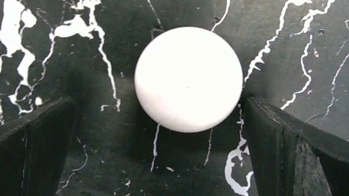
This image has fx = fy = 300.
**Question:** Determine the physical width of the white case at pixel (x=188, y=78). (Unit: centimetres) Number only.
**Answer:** 4.8

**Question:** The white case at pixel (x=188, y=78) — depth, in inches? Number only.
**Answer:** 5.2

